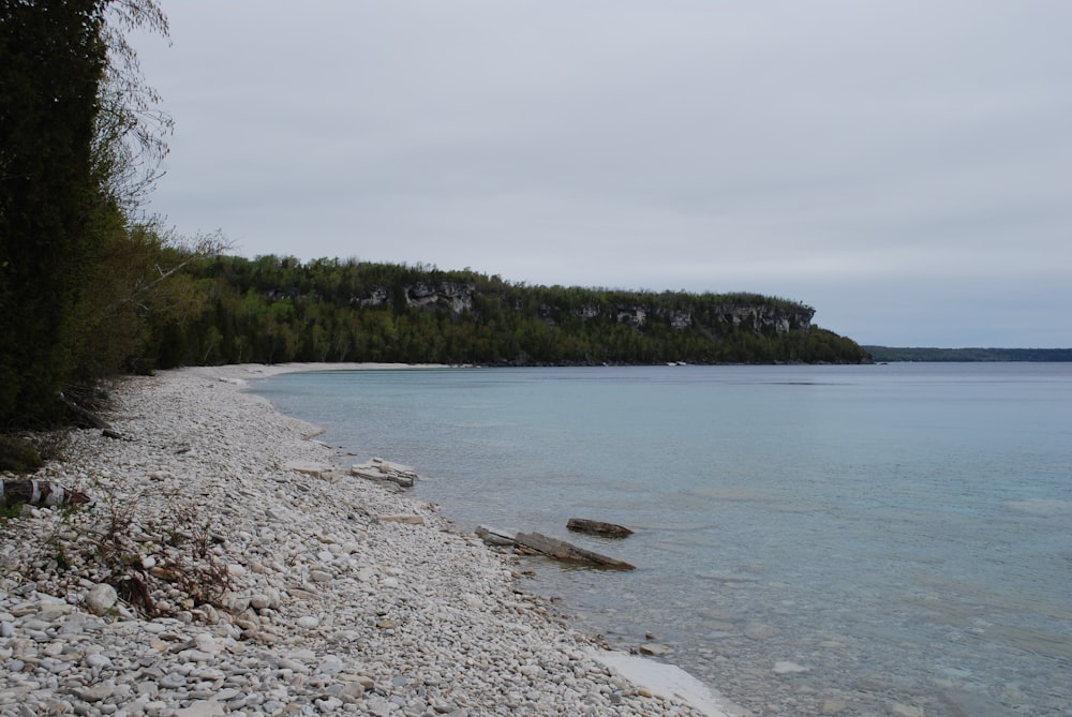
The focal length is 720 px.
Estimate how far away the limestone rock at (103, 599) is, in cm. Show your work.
Edges: (84, 598), (118, 598)
Actual span ~ 29.3 cm
Apparent span = 118 - 84 = 34 px
Distance = focal length * actual span / apparent span = 720 * 29.3 / 34 = 620.5 cm
